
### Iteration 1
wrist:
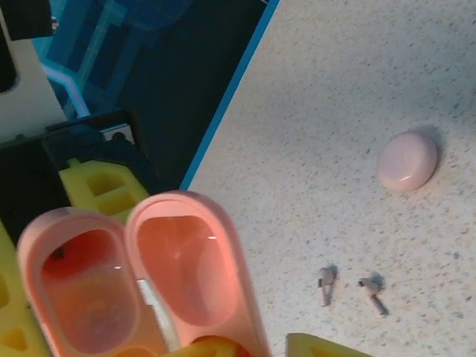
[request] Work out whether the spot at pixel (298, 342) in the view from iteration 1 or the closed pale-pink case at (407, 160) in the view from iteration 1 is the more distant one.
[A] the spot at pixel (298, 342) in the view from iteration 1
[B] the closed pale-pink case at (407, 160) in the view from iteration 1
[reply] B

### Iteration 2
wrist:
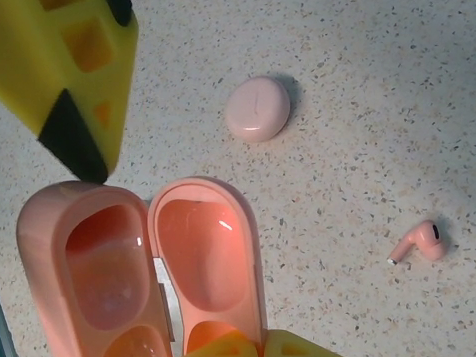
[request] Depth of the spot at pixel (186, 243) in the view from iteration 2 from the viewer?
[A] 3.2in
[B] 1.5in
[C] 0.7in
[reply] A

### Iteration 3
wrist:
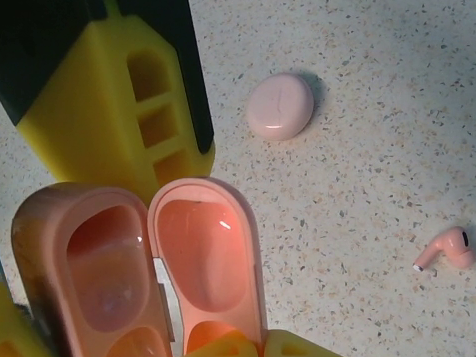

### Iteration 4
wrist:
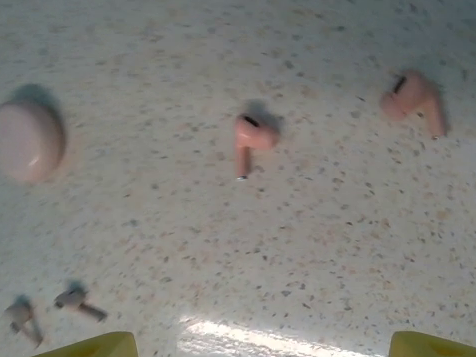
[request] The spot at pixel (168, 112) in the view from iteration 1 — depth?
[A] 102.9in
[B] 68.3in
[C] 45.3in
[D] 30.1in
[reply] D
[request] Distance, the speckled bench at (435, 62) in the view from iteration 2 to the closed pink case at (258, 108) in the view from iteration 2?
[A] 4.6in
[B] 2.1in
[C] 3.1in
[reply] A
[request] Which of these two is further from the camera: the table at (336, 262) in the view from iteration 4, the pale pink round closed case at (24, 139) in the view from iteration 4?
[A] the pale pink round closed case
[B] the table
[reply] A
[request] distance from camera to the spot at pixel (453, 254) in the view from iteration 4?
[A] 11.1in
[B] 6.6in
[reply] B
